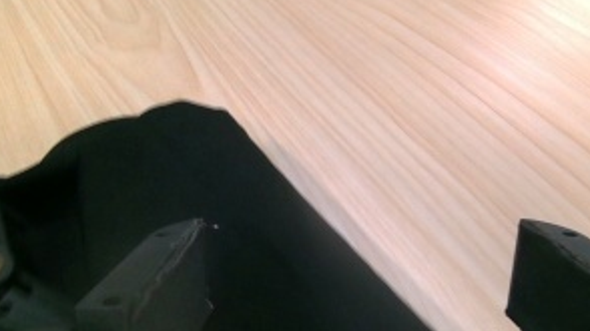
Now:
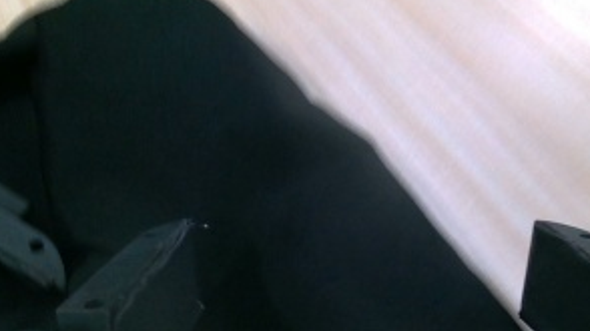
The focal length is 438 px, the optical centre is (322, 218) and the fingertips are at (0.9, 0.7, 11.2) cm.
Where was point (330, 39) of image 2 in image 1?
[327, 137]
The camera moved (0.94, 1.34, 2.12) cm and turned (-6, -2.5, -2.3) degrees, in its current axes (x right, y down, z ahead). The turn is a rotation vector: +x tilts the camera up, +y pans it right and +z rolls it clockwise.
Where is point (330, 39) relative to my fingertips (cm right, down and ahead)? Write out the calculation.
In image 1: (327, 137)
Lens distortion: small
Corrected for the turn = (327, 137) rotated by (6, 2.5, 2.3) degrees = (351, 89)
Disparity in y = 89 - 39 = 50 px
Pixels from centre = 89 - 218 = -129 px
Depth = (focal length × move down - pixels from centre × move ahead) / disparity = (438 × 1.34 - (-129) × 2.12) / 50 = (586.92 - (-273.48)) / 50 = 860.4 / 50 = 17.2 cm
Right of the camera = (x - centre x) × depth / focal length = (330 - 322) × 17.2 / 438 = 0.3 cm
Down from the camera = (y - centre y) × depth / focal length = (39 - 218) × 17.2 / 438 = -7.0 cm
Offset = (right, down, depth) - fingertips = (0.3, -7.0, 17.2) - (0.9, 0.7, 11.2) = (-0.6, -7.7, 6.0) cm
Between the fingers? no
